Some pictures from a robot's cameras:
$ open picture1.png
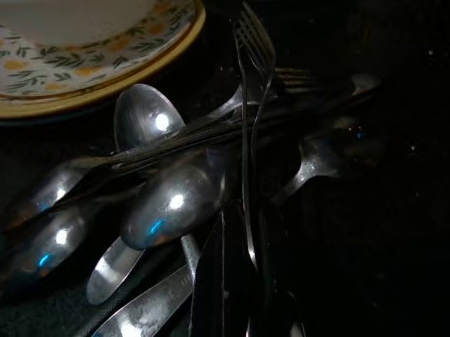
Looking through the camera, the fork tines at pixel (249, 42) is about 13.5 centimeters away.
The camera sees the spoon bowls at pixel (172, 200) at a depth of 11.4 centimeters.
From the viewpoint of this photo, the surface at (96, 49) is 19.6 centimeters away.
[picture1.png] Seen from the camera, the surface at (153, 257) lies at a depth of 12.3 centimeters.
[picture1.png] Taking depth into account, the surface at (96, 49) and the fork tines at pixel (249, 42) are 12.0 centimeters apart.
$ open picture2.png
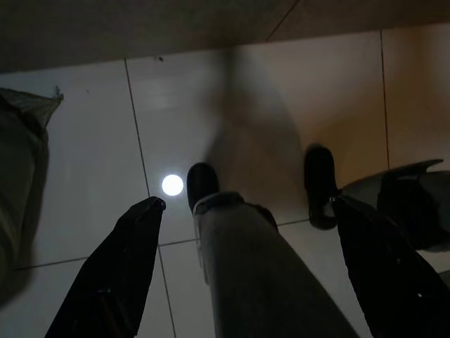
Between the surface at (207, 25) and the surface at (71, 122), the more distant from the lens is the surface at (71, 122).
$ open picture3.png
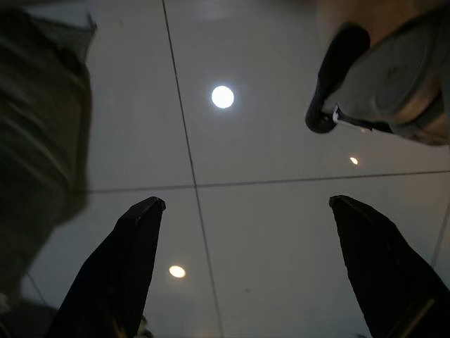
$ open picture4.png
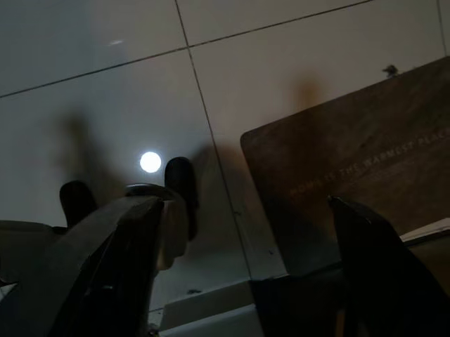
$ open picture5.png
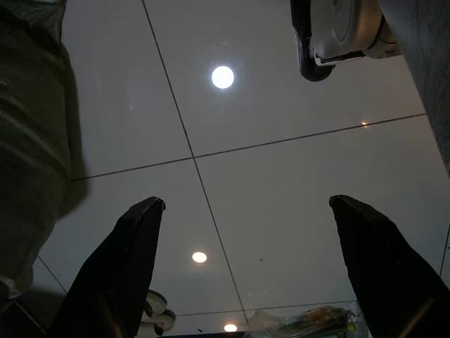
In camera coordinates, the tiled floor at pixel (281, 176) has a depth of 69.2 centimeters.
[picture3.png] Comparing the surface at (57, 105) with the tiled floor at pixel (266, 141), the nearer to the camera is the surface at (57, 105).
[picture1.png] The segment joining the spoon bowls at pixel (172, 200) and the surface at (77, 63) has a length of 13.6 centimeters.
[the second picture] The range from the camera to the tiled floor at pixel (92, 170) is 63.7 centimeters.
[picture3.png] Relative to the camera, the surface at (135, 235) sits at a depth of 7.9 centimeters.
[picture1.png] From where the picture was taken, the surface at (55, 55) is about 19.8 centimeters away.
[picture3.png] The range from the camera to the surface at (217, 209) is 72.7 centimeters.
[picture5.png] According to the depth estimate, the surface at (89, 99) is 63.1 centimeters from the camera.
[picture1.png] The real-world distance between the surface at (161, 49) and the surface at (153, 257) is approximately 13.3 centimeters.
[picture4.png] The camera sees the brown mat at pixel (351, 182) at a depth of 68.0 centimeters.
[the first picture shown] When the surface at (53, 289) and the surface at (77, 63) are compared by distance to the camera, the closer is the surface at (53, 289).
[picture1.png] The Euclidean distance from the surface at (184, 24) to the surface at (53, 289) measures 17.7 centimeters.
